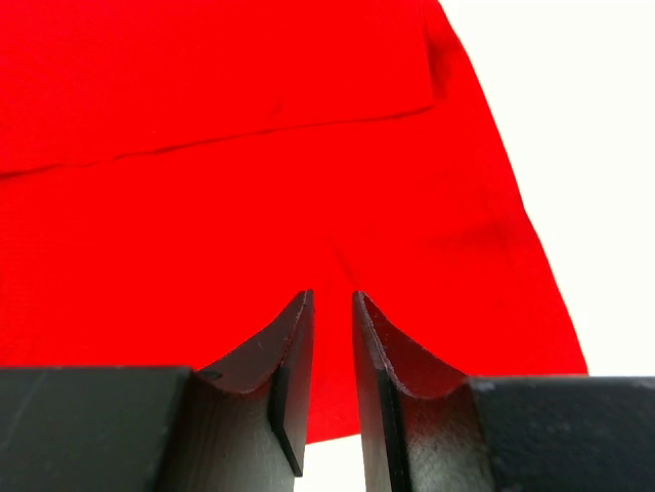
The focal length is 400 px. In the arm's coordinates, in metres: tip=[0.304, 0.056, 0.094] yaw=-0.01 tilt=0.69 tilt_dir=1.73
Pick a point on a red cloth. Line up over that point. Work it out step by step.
Red cloth: pixel (205, 154)
Spot straight below the gripper: (353, 255)
Offset right in the image ≈ -0.084 m
Offset up in the image ≈ 0.056 m
Image right, in the arm's axes = (cos(yaw), sin(yaw)) = (cos(-0.01), sin(-0.01)) = (1.000, -0.010)
Image up, in the arm's axes = (-sin(yaw), cos(yaw)) = (0.010, 1.000)
Move = offset right · image right + offset up · image up = -0.084 · (1.000, -0.010) + 0.056 · (0.010, 1.000) = (-0.083, 0.057) m
New position = tip + move = (0.304, 0.056) + (-0.083, 0.057) = (0.221, 0.113) m
Length of the move = √((-0.083)² + 0.057²) = 0.101 m
Lined up already (within 0.02 m)? 0.101 ≥ 0.02, so no
